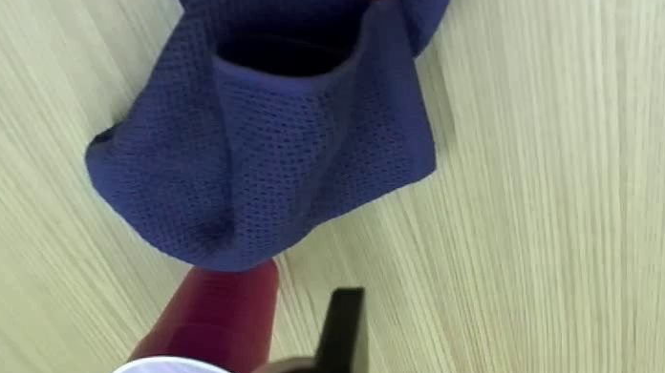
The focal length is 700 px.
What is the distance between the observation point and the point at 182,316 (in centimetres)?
41.9

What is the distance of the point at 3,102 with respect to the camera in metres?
0.45

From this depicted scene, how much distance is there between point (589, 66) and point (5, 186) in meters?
0.38

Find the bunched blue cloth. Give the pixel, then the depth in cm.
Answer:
[274,146], 33.0 cm

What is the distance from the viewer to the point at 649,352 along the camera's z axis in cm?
49.2

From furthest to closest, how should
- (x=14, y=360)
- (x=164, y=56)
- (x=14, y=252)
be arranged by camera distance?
(x=14, y=360)
(x=14, y=252)
(x=164, y=56)

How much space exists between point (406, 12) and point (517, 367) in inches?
11.96

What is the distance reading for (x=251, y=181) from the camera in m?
0.35

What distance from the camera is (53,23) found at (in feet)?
1.35

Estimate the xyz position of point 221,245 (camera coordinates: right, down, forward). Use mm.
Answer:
(-60, 33, 393)

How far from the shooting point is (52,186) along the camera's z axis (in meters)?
0.48

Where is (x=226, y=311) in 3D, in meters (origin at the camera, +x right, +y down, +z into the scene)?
(-0.062, 0.075, 0.425)

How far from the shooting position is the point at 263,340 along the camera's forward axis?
43.9 centimetres

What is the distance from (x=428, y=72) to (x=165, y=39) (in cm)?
14.6

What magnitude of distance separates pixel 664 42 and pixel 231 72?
0.22 m

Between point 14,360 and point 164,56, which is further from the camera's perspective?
point 14,360

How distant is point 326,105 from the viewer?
31.5 centimetres

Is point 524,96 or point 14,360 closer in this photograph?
point 524,96
